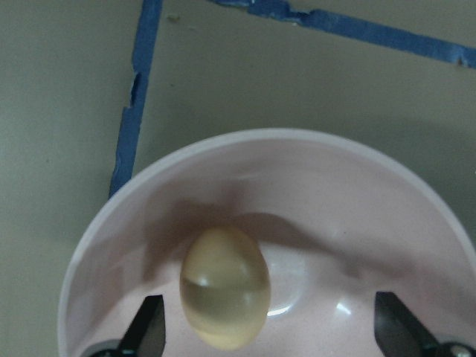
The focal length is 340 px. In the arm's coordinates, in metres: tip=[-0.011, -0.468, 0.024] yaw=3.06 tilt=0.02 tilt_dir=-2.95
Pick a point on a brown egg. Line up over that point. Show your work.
Brown egg: pixel (224, 297)
Where the gripper would land: (266, 303)
Gap right in the image: about -0.019 m
Gap up in the image: about 0.008 m
Image right, in the arm's axes = (cos(yaw), sin(yaw)) = (cos(3.06), sin(3.06)) = (-0.997, 0.082)
Image up, in the arm's axes = (-sin(yaw), cos(yaw)) = (-0.082, -0.997)
Move = gap right * image right + gap up * image up = -0.019 * (-0.997, 0.082) + 0.008 * (-0.082, -0.997) = (0.018, -0.010) m
Goal = tip + move = (-0.011, -0.468) + (0.018, -0.010) = (0.007, -0.478) m
Distance to move = sqrt(0.018^2 + (-0.010)^2) = 0.021 m
Lined up already (within 0.02 m)? 0.021 >= 0.02, so no
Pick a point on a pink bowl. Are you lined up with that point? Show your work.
Pink bowl: pixel (334, 193)
Where the gripper would land: (266, 303)
Gap right in the image: about 0.031 m
Gap up in the image: about 0.051 m
Image right, in the arm's axes = (cos(yaw), sin(yaw)) = (cos(3.06), sin(3.06)) = (-0.997, 0.082)
Image up, in the arm's axes = (-sin(yaw), cos(yaw)) = (-0.082, -0.997)
Move = gap right * image right + gap up * image up = 0.031 * (-0.997, 0.082) + 0.051 * (-0.082, -0.997) = (-0.035, -0.048) m
Goal = tip + move = (-0.011, -0.468) + (-0.035, -0.048) = (-0.046, -0.516) m
Distance to move = sqrt((-0.035)^2 + (-0.048)^2) = 0.059 m
Lined up (within 0.02 m)? 0.059 >= 0.02, so no
